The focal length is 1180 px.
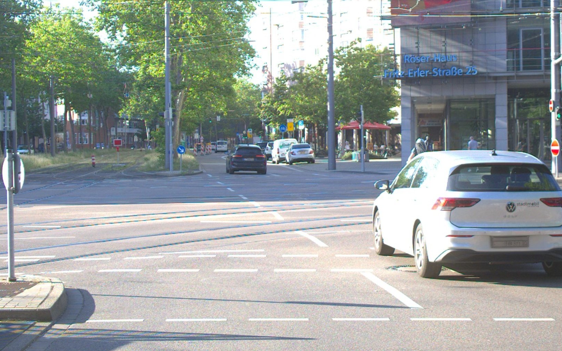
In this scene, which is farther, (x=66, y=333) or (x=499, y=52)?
(x=499, y=52)

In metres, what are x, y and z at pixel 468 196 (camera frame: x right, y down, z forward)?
(2.01, 0.23, 12.69)

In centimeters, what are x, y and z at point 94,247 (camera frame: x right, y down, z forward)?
(-286, 110, 1813)

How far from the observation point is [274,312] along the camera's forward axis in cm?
1080

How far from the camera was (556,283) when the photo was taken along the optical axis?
1296 centimetres

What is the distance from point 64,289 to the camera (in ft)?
38.4

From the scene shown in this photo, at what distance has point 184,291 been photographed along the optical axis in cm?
1235

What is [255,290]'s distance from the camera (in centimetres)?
1239

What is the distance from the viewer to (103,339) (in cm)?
943

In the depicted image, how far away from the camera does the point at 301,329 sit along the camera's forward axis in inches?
386

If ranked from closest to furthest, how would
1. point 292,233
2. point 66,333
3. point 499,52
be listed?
1. point 66,333
2. point 292,233
3. point 499,52

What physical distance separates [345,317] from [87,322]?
7.51 feet

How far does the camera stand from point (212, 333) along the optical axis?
31.6 ft

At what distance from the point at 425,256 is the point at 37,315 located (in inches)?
208

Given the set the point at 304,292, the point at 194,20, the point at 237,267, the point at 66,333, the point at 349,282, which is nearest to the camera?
the point at 66,333

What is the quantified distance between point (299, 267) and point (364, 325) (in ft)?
15.5

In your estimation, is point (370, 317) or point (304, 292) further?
point (304, 292)

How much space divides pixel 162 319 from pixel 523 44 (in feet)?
179

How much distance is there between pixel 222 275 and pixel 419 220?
2.39 m

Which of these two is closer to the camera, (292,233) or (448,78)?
(292,233)

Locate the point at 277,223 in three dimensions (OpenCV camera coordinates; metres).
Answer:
(-0.08, 0.93, 22.87)

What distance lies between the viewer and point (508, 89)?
62.6m

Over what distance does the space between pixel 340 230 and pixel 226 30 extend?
5668 centimetres
